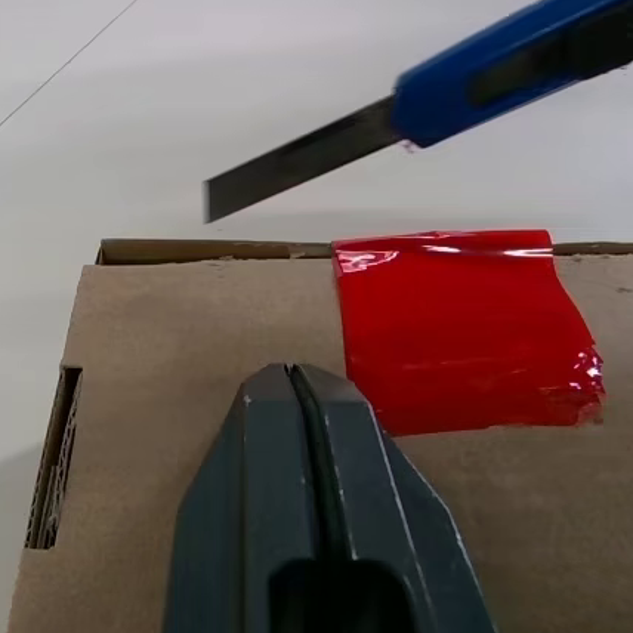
> How far off is the red tape from whoever took this picture? Measure in centimetres.
10.9 cm
> Not the length, the width: how wide is the red tape? Measure in centimetres.
4.6 cm
